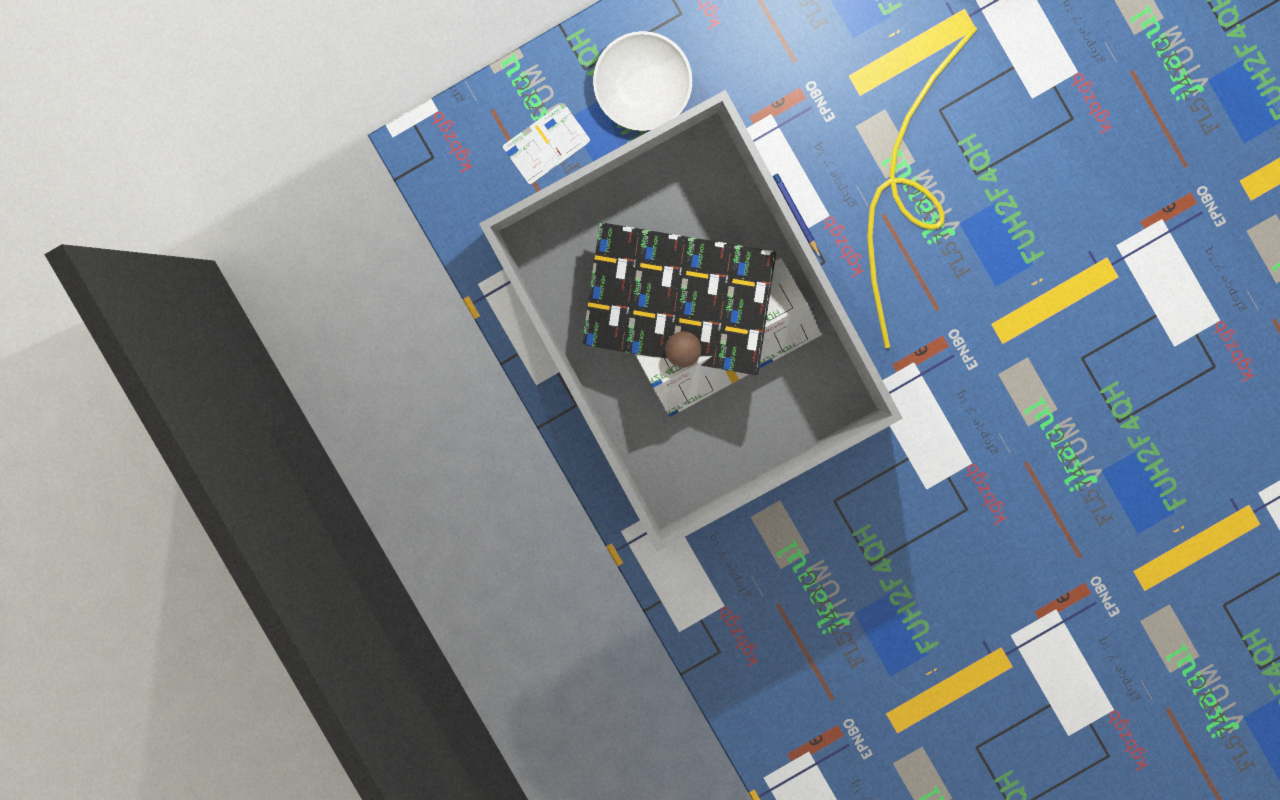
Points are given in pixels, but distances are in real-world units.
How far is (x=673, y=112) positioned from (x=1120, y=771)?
90.8 centimetres

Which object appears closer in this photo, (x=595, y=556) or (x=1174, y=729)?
(x=1174, y=729)

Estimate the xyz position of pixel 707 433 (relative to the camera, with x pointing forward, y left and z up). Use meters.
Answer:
(3.747, -0.077, -0.038)

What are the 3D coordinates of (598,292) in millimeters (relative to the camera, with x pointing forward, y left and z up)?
(3673, 46, 120)

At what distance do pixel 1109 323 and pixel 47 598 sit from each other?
150.0cm

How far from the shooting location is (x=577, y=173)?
3.522 m

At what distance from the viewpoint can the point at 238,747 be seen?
4.372m

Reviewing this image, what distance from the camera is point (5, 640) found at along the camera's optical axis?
4368mm

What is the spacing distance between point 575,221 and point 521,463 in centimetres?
69.0

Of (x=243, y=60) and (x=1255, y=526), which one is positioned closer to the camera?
(x=1255, y=526)

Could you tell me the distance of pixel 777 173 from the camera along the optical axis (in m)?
3.735

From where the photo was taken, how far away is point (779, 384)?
3.745m

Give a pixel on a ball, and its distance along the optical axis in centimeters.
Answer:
[683, 349], 361.3 centimeters

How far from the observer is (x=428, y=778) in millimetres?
3583

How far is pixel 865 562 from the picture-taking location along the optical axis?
375.4 cm

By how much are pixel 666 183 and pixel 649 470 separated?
0.327m

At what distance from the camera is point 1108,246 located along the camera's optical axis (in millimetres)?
3744
